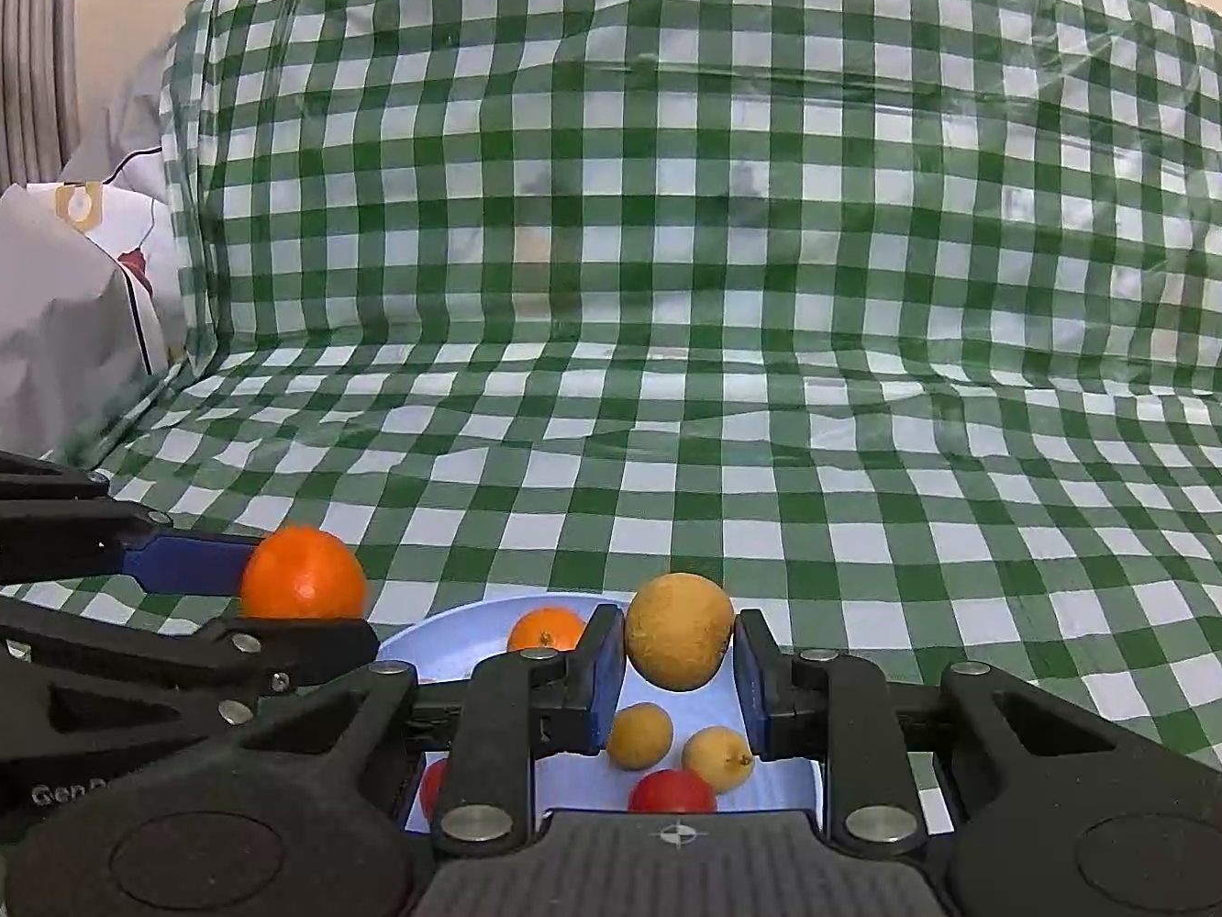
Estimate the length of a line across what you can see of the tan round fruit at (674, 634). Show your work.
Physical size ≈ 2.5 cm
Endpoints: (658, 685), (695, 575)
Size in pixels = √((695 - 658)² + (685 - 575)²) = 116 px
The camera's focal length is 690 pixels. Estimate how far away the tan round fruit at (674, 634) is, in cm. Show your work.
Distance = focal length · physical size / size in pixels = 690 · 2.5 / 116 = 14.9 cm
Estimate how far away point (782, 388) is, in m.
0.519
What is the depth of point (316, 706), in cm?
7.6
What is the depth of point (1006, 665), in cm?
30.4
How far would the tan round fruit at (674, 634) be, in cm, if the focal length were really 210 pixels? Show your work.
Distance = focal length · physical size / size in pixels = 210 · 2.5 / 116 = 4.5 cm
